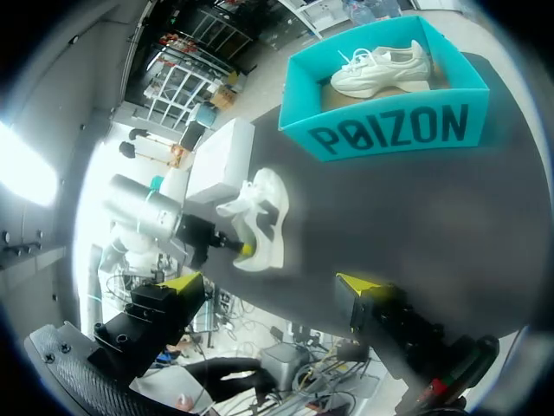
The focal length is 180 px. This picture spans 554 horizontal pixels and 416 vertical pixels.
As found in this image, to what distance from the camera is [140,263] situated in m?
3.173

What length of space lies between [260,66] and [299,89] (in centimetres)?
324.1

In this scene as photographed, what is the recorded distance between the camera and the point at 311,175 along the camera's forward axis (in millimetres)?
459

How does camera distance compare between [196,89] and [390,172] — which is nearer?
[390,172]

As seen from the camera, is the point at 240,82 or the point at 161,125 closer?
the point at 240,82

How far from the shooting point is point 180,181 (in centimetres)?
119.5

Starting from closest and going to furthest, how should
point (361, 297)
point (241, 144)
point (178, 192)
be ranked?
point (361, 297)
point (241, 144)
point (178, 192)

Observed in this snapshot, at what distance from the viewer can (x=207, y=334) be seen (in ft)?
6.507

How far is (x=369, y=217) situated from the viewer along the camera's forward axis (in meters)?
0.331

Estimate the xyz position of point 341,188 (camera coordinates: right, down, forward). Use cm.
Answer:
(15.8, -4.6, 39.0)

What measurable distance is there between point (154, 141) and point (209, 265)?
453.2 cm

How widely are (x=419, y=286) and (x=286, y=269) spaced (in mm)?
318

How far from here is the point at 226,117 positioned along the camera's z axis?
116.04 inches

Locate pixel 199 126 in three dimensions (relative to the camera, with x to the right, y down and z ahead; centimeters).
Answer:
(-70.8, -80.6, 157.2)

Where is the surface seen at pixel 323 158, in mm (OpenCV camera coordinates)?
(125, -123, 417)

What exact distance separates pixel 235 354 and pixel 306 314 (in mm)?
1909

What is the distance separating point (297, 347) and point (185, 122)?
5.178m

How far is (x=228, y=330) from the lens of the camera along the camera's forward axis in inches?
67.42

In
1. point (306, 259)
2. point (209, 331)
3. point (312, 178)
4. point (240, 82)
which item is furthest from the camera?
point (240, 82)

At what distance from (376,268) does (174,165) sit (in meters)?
4.878

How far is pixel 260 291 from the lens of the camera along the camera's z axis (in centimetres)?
49.5

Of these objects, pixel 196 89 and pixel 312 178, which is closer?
pixel 312 178

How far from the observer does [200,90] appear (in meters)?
3.181
